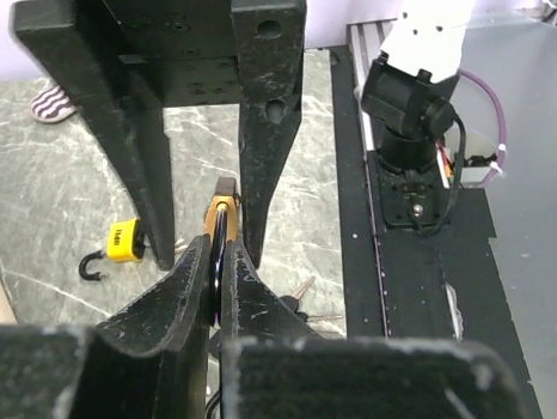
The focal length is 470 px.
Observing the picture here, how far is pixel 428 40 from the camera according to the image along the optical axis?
16.86 inches

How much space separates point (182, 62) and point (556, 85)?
2.014ft

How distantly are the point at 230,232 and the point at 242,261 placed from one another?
44 mm

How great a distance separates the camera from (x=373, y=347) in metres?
0.035

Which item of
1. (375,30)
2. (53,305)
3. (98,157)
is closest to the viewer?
(53,305)

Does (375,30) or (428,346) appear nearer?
(428,346)

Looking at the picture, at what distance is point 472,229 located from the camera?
0.520 m

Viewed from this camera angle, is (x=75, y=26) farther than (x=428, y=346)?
Yes

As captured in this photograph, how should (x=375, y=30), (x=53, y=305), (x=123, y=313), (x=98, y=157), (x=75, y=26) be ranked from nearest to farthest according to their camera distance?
(x=123, y=313), (x=75, y=26), (x=53, y=305), (x=98, y=157), (x=375, y=30)

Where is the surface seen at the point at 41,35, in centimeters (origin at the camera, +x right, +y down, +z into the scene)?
(-6.9, -5.1, 12.9)

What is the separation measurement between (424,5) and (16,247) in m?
0.542

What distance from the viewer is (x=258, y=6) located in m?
0.125

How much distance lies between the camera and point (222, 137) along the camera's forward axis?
648 millimetres

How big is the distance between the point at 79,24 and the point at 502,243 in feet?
1.593

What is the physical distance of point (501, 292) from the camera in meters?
0.476

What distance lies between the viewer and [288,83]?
0.500ft

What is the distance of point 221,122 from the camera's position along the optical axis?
66.5 cm

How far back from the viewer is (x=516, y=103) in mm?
621

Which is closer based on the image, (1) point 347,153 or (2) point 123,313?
(2) point 123,313

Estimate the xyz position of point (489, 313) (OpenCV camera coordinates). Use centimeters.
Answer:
(20.1, 9.9, 46.7)

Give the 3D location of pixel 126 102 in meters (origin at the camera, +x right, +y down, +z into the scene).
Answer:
(-0.054, -0.038, 0.162)

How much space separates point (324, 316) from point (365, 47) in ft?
1.445

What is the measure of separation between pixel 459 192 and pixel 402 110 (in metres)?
0.142
